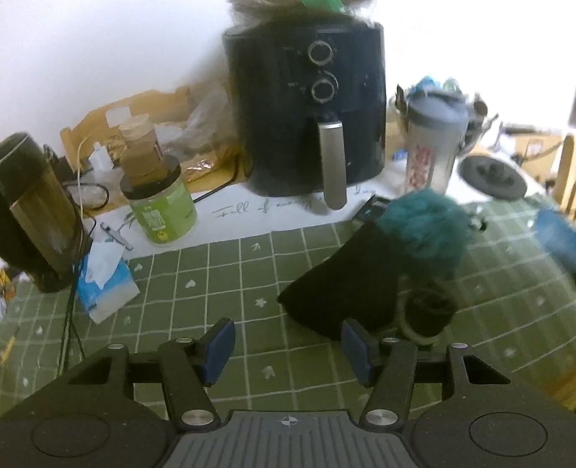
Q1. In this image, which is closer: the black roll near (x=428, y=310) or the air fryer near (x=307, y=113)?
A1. the black roll

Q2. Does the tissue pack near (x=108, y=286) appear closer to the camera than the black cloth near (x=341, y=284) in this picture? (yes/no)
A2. no

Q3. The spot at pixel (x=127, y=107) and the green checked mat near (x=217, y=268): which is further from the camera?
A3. the spot at pixel (x=127, y=107)

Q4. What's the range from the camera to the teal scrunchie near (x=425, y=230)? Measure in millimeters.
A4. 307mm

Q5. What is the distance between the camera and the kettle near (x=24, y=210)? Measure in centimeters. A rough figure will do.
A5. 33cm

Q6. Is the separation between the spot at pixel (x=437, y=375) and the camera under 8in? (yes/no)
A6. yes

